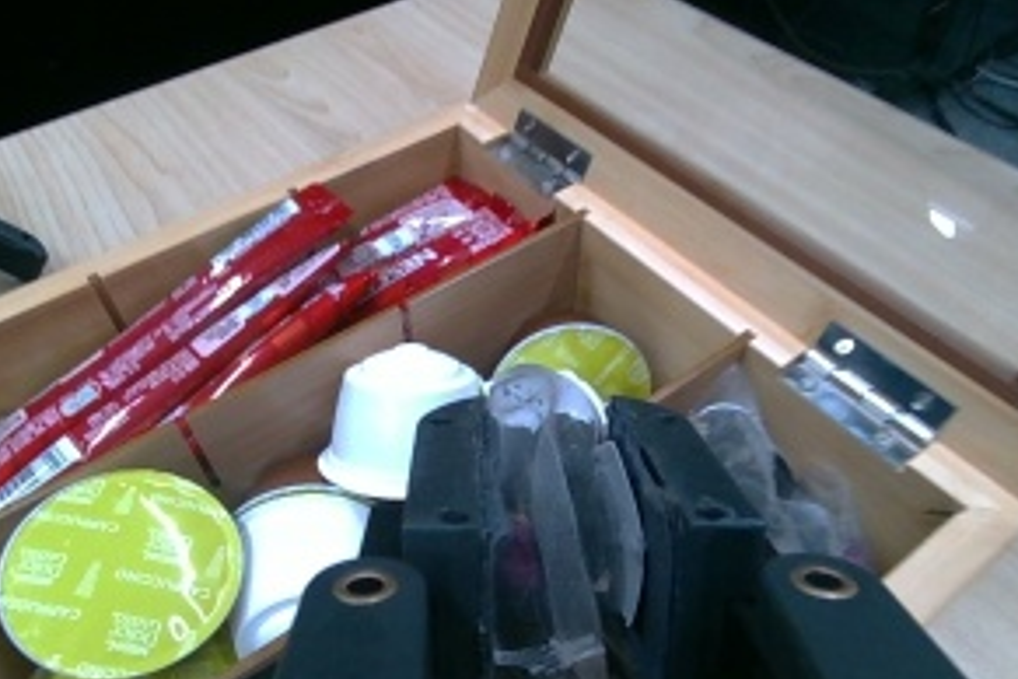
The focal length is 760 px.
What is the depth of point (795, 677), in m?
0.063
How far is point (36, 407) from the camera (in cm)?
23.1
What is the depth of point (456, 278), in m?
0.228
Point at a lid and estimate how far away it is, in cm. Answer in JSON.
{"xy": [918, 253], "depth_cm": 20.2}
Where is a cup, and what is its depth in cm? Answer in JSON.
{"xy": [407, 379], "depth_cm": 20.3}
